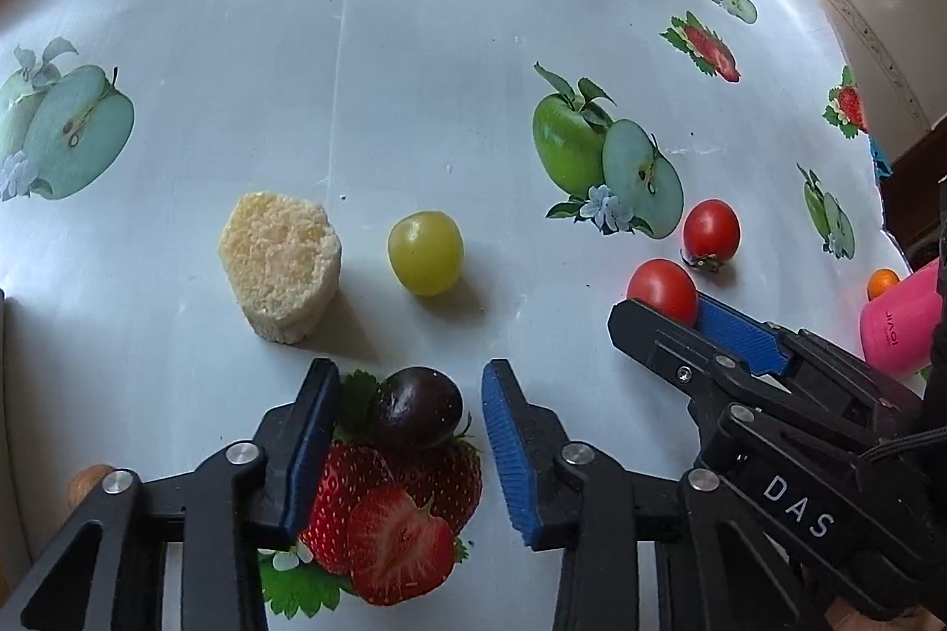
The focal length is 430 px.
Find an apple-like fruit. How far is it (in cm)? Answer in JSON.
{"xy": [80, 129], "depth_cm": 13.1}
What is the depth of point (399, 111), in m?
0.159
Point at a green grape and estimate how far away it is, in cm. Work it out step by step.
Pixel: (424, 244)
Opposite edges: (425, 211), (425, 296)
Span in the image = 296 - 211 = 85 px
True span ≈ 2.6 cm
Depth = focal length · true span / span in the image = 430 · 2.6 / 85 = 13.2 cm
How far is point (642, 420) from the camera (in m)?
0.139
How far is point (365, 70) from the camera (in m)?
0.161
